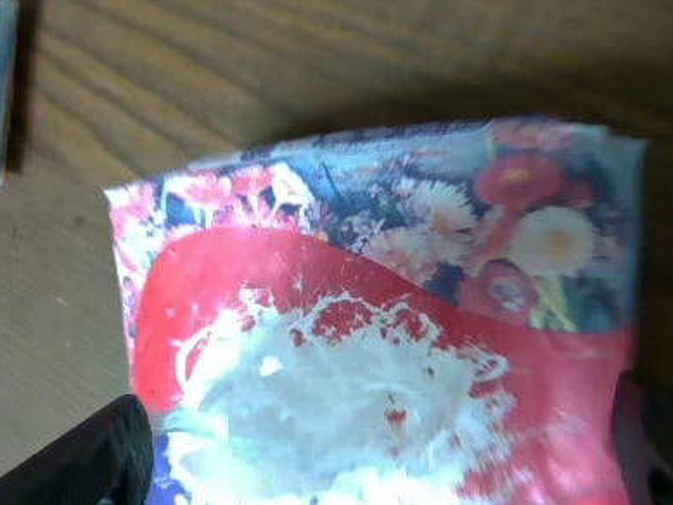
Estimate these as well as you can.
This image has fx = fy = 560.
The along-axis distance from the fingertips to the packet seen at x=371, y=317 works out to 20 millimetres.
